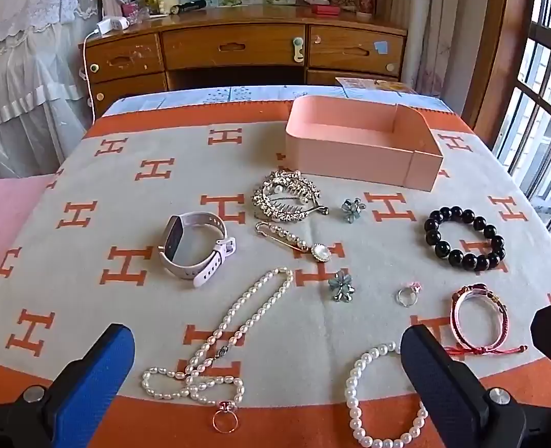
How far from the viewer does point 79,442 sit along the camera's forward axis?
5.7cm

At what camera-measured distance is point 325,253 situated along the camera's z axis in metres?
0.27

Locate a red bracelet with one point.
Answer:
[479,313]

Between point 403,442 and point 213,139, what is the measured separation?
39.6 cm

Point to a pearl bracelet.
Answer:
(374, 404)

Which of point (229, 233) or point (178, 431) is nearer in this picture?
point (178, 431)

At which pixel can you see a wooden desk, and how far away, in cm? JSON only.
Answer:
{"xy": [246, 43], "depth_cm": 92.4}

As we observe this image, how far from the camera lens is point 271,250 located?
27.5cm

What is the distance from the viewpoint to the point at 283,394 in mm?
187

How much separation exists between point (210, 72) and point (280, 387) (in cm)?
113.5

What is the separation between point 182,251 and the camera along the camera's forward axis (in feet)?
0.90

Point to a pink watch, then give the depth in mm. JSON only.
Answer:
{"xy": [197, 246], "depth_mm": 278}

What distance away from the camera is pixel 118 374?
3.49 inches

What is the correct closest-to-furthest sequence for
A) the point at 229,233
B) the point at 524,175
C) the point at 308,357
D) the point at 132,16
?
the point at 308,357 → the point at 229,233 → the point at 524,175 → the point at 132,16

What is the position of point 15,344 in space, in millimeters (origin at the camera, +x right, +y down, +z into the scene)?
(-232, 105, 194)

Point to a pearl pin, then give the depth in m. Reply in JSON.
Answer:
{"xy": [297, 241], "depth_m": 0.274}

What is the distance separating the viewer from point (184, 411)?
0.575ft

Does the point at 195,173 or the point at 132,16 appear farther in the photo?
the point at 132,16

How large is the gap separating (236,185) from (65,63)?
1155 millimetres

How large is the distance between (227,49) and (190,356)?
3.307ft

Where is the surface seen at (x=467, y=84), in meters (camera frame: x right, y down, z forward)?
(0.602, -0.440, 0.785)

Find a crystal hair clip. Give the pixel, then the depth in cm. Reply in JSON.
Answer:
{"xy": [286, 194], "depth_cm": 32.9}

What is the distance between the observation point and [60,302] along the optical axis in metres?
0.23
